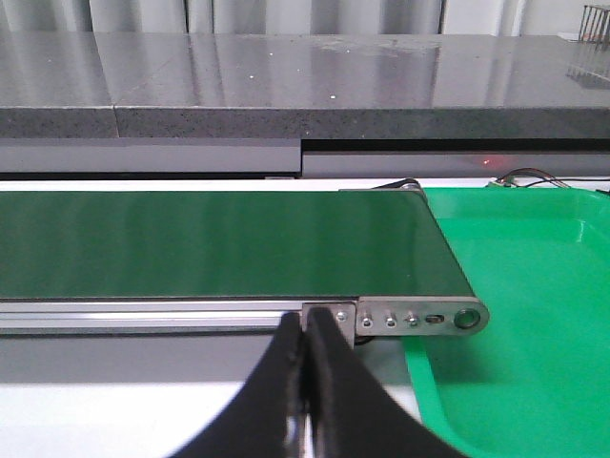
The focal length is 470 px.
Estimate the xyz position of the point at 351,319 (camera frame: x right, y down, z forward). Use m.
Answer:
(0.030, 0.063, 0.292)

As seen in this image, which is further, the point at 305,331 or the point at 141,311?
the point at 141,311

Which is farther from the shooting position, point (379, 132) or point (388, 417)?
point (379, 132)

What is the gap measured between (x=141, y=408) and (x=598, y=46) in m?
1.076

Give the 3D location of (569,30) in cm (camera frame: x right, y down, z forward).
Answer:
(62.0, -43.5, 109.7)

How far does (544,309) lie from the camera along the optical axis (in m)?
0.385

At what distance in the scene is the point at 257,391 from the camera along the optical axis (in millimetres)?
78

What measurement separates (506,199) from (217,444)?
50.2cm

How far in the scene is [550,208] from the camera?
0.510m

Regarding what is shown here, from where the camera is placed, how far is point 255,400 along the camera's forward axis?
75mm

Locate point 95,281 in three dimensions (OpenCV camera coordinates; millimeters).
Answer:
(-133, 41, 304)

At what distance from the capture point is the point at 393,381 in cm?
32.3

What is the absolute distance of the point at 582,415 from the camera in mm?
296

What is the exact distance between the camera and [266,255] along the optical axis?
332 millimetres

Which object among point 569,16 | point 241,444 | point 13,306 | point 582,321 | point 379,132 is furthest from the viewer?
point 569,16

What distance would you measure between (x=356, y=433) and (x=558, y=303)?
386 mm

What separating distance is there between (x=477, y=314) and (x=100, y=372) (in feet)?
0.835

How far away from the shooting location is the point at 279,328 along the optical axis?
0.101m

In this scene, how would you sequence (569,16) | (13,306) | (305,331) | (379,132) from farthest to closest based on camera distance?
(569,16) > (379,132) > (13,306) > (305,331)

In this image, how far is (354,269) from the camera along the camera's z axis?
31.7 cm

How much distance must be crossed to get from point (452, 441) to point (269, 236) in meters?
0.180

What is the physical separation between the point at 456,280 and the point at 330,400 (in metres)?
0.251

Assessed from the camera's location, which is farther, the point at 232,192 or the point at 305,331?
the point at 232,192
